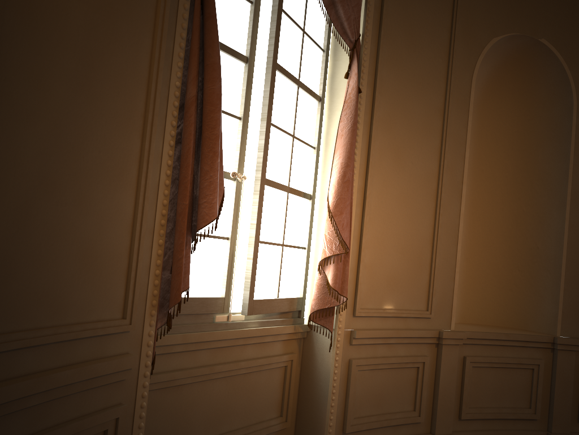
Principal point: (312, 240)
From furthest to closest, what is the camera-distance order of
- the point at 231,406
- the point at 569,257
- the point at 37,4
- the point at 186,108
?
the point at 569,257, the point at 231,406, the point at 186,108, the point at 37,4

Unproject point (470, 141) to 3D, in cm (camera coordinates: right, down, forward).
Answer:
(131, -82, 416)

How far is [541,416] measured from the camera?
12.5 ft

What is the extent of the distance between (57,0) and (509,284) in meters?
3.76

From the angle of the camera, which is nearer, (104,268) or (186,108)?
(104,268)

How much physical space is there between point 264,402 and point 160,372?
0.80 metres

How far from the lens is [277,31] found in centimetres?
263

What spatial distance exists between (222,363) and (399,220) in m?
1.47

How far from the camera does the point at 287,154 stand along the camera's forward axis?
2.85 meters

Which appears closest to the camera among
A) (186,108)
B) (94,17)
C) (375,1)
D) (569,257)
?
(94,17)

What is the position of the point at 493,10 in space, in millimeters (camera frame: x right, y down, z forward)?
(1336, -1700, 3709)

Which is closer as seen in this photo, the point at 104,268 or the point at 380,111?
the point at 104,268

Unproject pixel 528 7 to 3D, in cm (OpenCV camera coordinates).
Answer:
(164, -178, 382)

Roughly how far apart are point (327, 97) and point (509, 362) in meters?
2.32

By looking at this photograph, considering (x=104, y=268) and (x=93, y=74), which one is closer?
(x=93, y=74)

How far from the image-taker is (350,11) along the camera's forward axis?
297 centimetres

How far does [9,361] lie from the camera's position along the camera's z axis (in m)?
1.36

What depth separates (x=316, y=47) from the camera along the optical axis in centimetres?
309

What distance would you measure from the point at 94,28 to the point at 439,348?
2.85m

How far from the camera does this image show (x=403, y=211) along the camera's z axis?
3.33 metres

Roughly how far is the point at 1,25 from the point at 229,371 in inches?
74.2

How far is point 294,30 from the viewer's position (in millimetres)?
2833

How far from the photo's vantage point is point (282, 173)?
2818 mm
